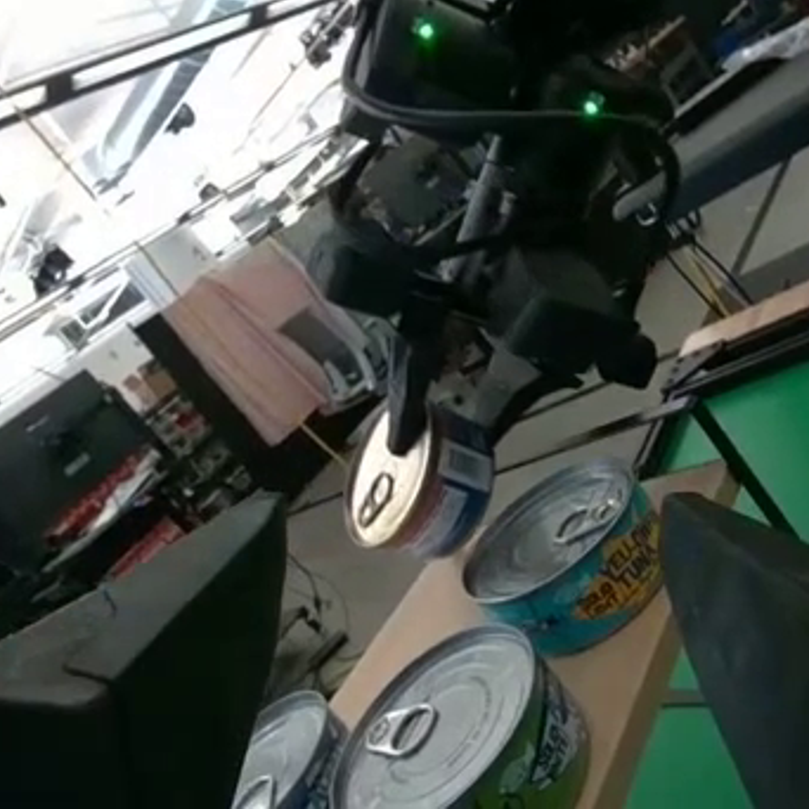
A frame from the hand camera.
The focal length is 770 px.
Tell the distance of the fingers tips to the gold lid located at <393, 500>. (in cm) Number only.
27.6
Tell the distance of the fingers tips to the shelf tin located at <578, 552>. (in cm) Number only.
18.6
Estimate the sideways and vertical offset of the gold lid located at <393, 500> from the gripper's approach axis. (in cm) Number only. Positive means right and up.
-1.7, -12.7
